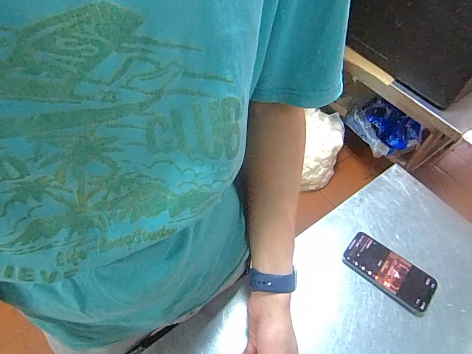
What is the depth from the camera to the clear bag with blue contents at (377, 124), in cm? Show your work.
Opposite edges: (365, 104), (408, 151)
Real size across the view ≈ 29.8 cm
Size in pixels = √((408 - 365)² + (151 - 104)²) = 64 px
Focal length ≈ 310 px
Depth = focal length · real size / size in pixels = 310 · 29.8 / 64 = 144.3 cm
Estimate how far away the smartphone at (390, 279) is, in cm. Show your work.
Opposite edges: (350, 243), (431, 301)
Real size across the view ≈ 16.6 cm
Size in pixels = √((431 - 350)² + (301 - 243)²) = 100 px
Depth = focal length · real size / size in pixels = 310 · 16.6 / 100 = 51.5 cm
